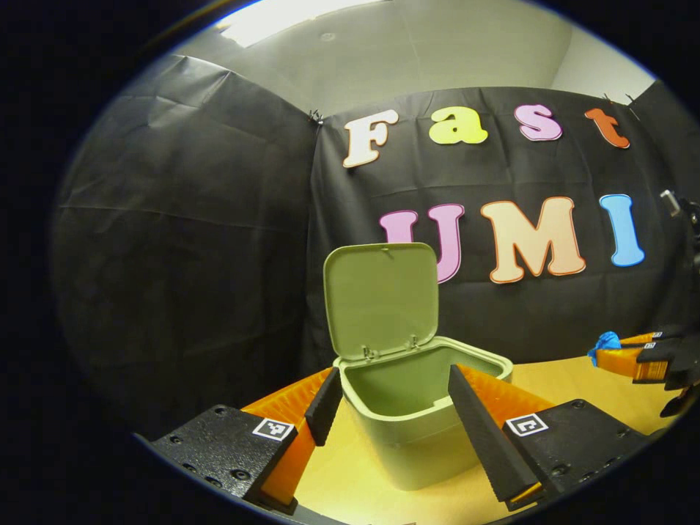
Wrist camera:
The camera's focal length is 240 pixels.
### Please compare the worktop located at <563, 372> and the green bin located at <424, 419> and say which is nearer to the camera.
The green bin

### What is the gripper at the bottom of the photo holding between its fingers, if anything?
It isn't holding anything, as its fingers are apart with nothing gripped between them.

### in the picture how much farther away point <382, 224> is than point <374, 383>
47.8 cm

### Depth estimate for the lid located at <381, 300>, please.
34.4 cm

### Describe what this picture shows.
A wide-angle view past a pair of black and orange gripper fingers shows a green bin with its lid raised on a light wooden table, another gripper with something blue at its tip on the right, and colourful letters spelling "Fast UMI" on a black backdrop.

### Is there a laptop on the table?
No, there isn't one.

